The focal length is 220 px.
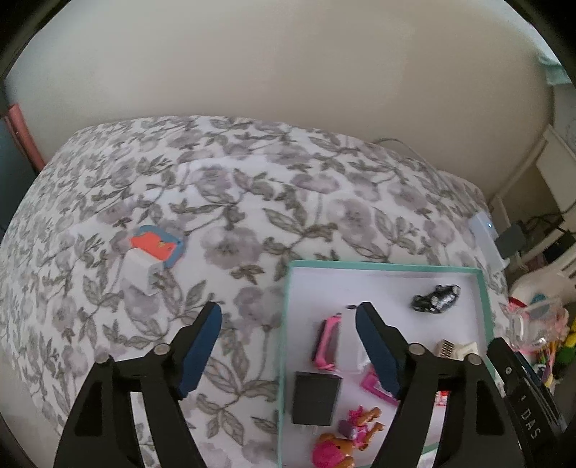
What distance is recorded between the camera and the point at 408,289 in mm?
245

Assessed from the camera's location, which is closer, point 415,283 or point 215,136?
point 415,283

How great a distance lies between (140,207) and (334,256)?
290 millimetres

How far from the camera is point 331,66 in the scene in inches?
11.87

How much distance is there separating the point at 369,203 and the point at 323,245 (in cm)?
10.7

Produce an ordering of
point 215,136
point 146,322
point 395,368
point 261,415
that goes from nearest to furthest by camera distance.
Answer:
point 395,368 < point 261,415 < point 146,322 < point 215,136

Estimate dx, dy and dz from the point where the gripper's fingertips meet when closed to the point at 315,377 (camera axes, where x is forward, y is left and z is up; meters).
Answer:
(0.041, -0.025, -0.081)

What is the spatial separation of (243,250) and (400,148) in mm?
379

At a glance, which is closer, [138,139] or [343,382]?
[343,382]

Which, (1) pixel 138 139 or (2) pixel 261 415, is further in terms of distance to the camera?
(1) pixel 138 139

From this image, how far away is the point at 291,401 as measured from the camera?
183mm

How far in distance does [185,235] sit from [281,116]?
322 mm

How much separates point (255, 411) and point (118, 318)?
195 mm

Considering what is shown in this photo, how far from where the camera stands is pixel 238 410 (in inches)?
6.97

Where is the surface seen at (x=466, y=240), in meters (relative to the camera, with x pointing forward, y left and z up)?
(0.296, -0.316, 0.013)

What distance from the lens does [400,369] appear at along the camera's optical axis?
6.4 centimetres

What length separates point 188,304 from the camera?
0.743 feet

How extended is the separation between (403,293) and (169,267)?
288 millimetres

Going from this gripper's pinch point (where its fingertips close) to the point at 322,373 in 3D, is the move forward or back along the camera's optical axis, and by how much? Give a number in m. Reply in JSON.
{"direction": "forward", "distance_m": 0.051}

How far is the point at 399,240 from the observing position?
0.283 metres

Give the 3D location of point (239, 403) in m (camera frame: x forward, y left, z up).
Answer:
(0.181, 0.049, -0.159)

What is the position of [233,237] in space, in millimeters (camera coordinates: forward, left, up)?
(268, 66, 12)

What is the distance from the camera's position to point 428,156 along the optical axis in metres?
0.395

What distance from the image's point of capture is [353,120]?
38.6 centimetres

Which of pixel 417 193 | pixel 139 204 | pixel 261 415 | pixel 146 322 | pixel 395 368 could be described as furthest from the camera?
pixel 417 193

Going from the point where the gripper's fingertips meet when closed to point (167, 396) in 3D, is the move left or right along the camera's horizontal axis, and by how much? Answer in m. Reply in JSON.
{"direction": "left", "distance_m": 0.036}

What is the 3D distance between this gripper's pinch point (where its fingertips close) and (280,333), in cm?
10.5
